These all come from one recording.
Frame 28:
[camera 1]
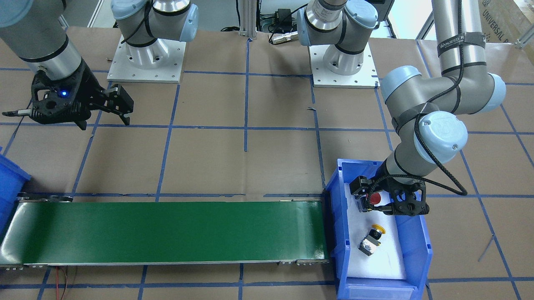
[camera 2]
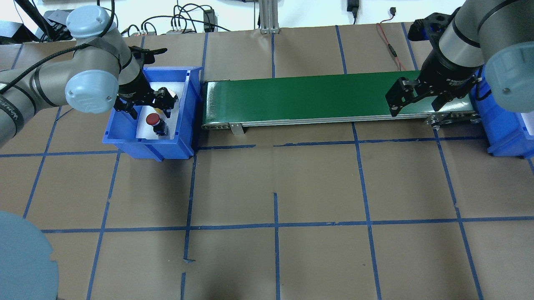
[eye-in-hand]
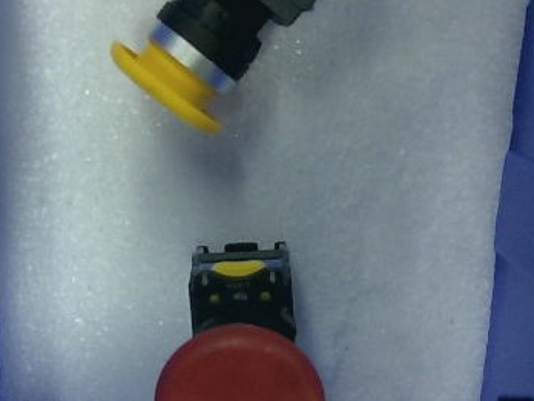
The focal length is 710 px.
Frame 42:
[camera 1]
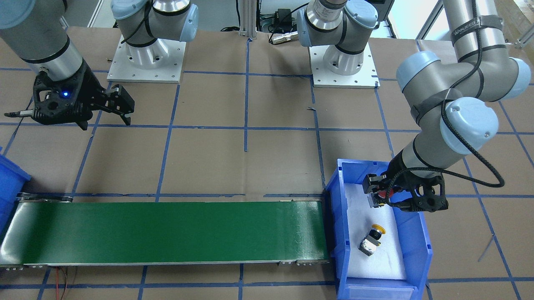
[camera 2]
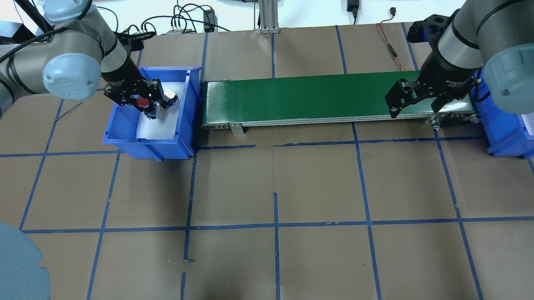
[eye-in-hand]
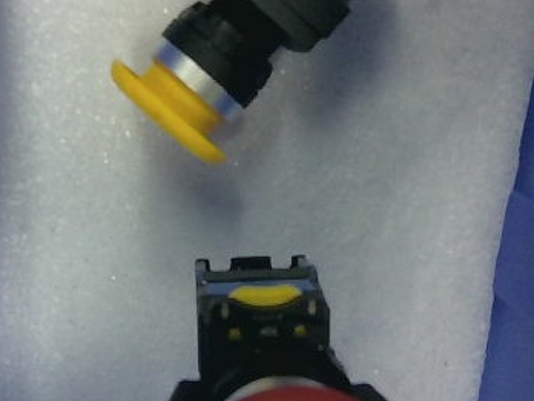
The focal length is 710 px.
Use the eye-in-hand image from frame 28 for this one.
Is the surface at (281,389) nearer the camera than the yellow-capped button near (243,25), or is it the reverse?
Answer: the surface at (281,389)
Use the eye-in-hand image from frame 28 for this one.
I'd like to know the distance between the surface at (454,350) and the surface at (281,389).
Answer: 10.2 centimetres
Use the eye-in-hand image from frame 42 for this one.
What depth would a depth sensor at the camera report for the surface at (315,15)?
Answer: 17.3 centimetres
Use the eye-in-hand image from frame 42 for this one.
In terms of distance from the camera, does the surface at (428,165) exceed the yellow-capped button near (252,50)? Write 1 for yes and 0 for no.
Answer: 1
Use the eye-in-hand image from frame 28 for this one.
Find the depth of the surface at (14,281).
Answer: 22.9 centimetres
